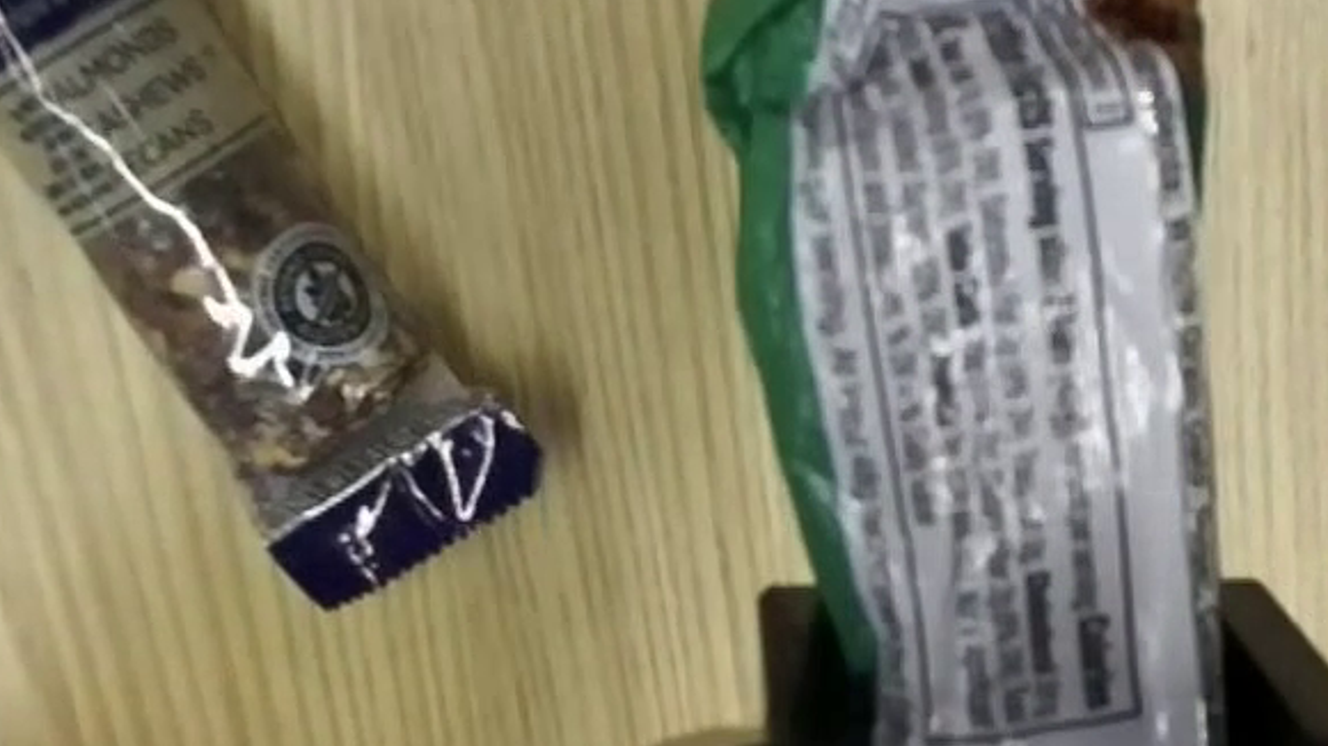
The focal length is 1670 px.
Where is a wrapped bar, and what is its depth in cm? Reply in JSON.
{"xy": [1010, 374], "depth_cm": 13.5}
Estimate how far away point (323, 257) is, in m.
0.24
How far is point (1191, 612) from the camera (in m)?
0.14
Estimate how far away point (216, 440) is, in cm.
26.5
